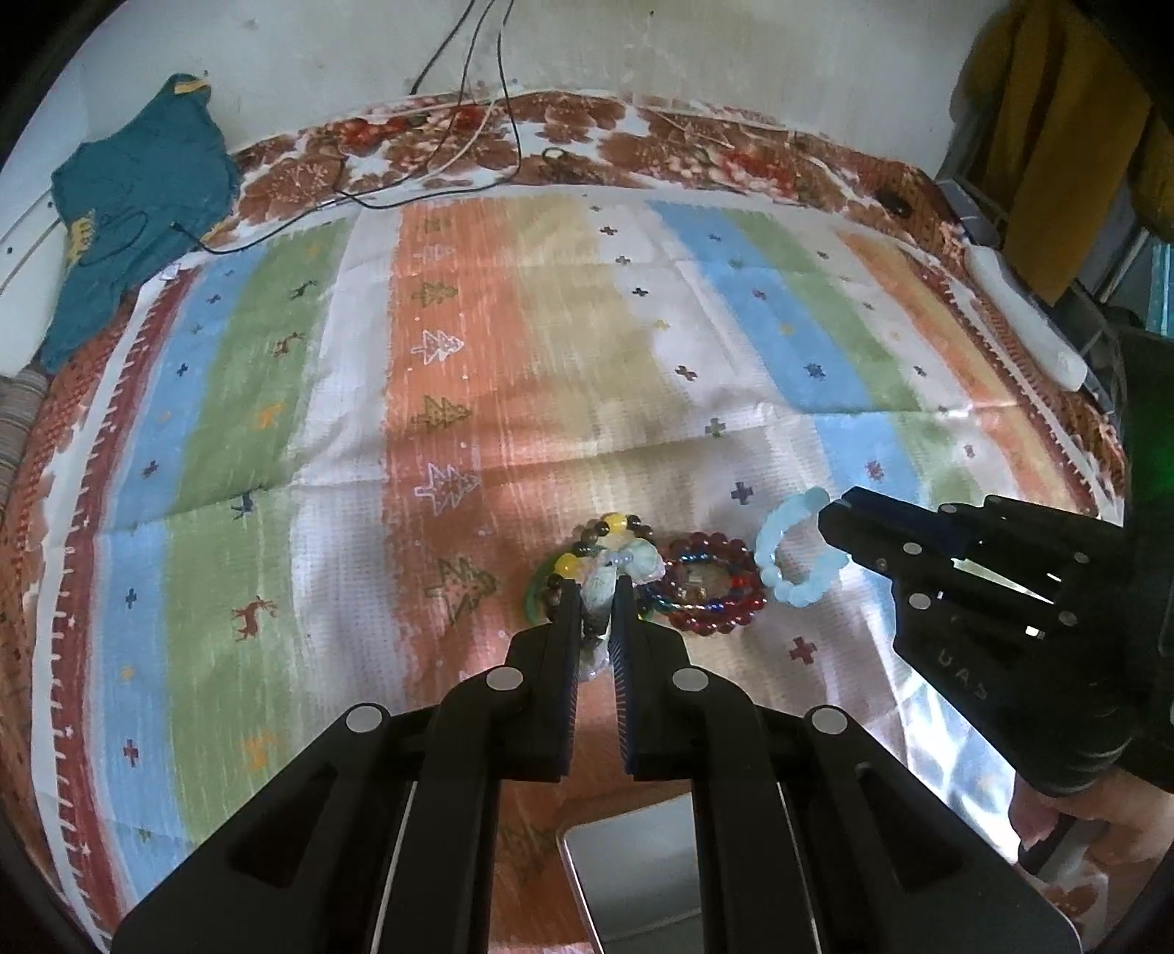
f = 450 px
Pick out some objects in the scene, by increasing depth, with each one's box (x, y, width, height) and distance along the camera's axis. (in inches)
1. dark red bead bracelet: [640, 532, 127, 104], 10.0 in
2. striped tablecloth: [24, 186, 1094, 764], 10.3 in

